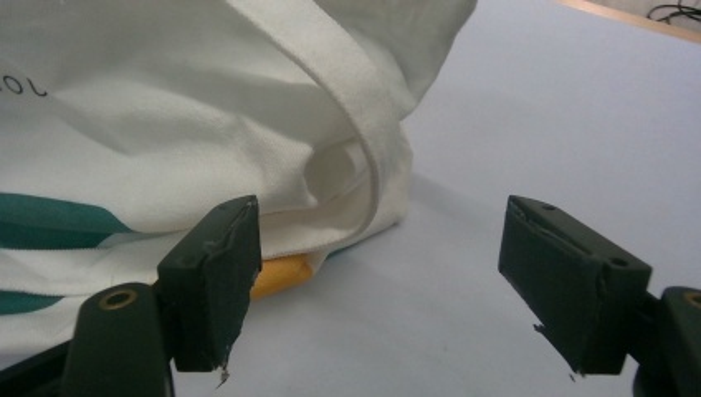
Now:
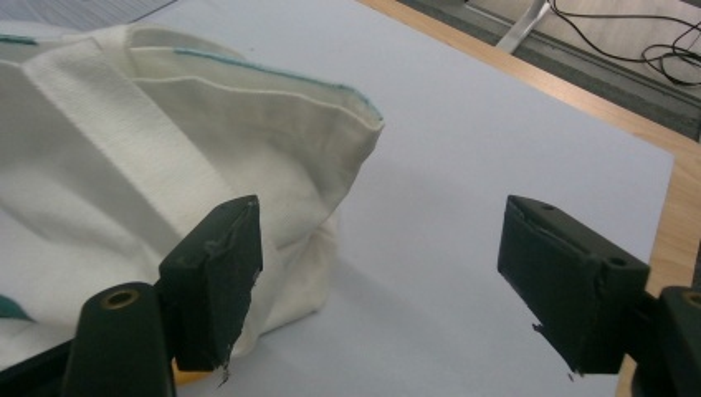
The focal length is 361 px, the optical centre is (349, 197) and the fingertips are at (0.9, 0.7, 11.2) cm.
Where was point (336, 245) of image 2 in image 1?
[412, 154]
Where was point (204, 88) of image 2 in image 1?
out of view
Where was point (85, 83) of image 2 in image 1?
out of view
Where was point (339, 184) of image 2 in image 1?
[427, 69]
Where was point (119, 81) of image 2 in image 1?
out of view
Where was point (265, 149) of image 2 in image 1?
[354, 34]
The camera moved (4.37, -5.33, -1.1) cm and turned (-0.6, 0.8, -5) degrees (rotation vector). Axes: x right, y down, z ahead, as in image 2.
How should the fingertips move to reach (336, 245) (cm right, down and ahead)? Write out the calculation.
Same point in image 1: (412, 154)
Lens distortion: small
Corrected for the turn = (412, 154) rotated by (0.6, -0.8, 5) degrees = (411, 156)
Parallax in y = 156 - 245 = -89 px
Pixels from centre = 156 - 197 = -41 px
Depth = (focal length * move down - pixels from centre * move ahead) / parallax = (361 * (-5.33) - (-41) * (-1.1)) / (-89) = (-1924.13 - 45.1) / (-89) = -1969.23 / (-89) = 22.1 cm
Right of the camera = (x - centre x) * depth / focal length = (336 - 349) * 22.1 / 361 = -0.8 cm
Down from the camera = (y - centre y) * depth / focal length = (245 - 197) * 22.1 / 361 = 2.9 cm
Offset = (right, down, depth) - fingertips = (-0.8, 2.9, 22.1) - (0.9, 0.7, 11.2) = (-1.7, 2.2, 10.9) cm
Between the fingers? no
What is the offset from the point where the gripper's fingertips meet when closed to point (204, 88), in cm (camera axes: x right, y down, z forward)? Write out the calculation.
Same point in image 1: out of view, so can't triangulate
Depth ~ 13.9 cm
Right of the camera = (x - centre x) * depth / focal length = (204 - 349) * 13.9 / 361 = -5.6 cm
Down from the camera = (y - centre y) * depth / focal length = (88 - 197) * 13.9 / 361 = -4.2 cm
Offset = (right, down, depth) - fingertips = (-5.6, -4.2, 13.9) - (0.9, 0.7, 11.2) = (-6.5, -4.9, 2.7) cm
Between the fingers? no
